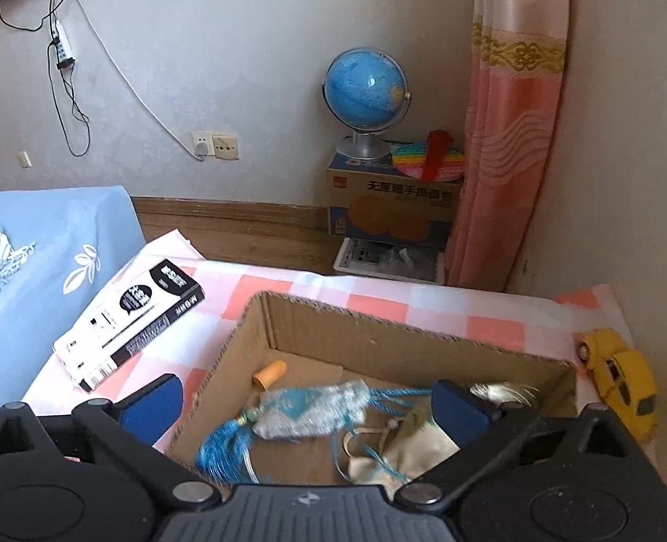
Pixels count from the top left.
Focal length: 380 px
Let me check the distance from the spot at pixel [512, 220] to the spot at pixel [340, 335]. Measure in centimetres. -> I get 59 centimetres.
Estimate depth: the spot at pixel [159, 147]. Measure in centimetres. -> The depth is 125 centimetres.
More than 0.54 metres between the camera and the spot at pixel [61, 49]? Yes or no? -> Yes
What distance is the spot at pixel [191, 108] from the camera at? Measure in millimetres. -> Somewhere near 1135 millimetres.
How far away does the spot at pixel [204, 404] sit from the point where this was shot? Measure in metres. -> 0.21 metres from the camera.
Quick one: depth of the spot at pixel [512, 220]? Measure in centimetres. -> Close to 72 centimetres.
